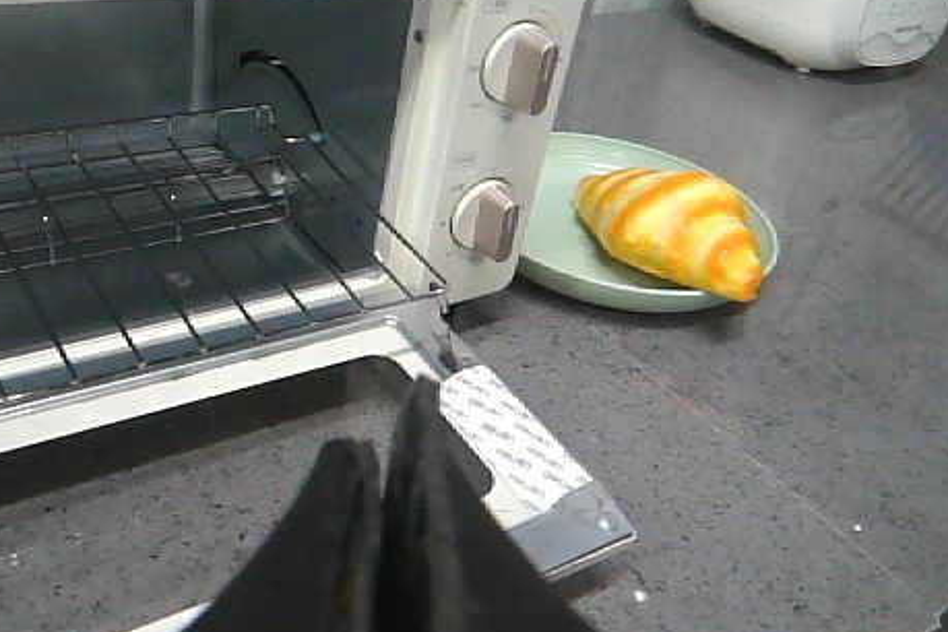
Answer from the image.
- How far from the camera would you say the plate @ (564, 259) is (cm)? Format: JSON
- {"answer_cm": 58.7}
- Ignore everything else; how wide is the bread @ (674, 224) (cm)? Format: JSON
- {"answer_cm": 6.2}
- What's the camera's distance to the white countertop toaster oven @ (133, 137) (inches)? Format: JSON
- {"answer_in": 22.2}
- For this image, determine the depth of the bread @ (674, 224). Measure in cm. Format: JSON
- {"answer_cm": 54.2}
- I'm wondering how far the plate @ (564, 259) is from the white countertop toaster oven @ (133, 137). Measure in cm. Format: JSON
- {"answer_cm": 25.4}
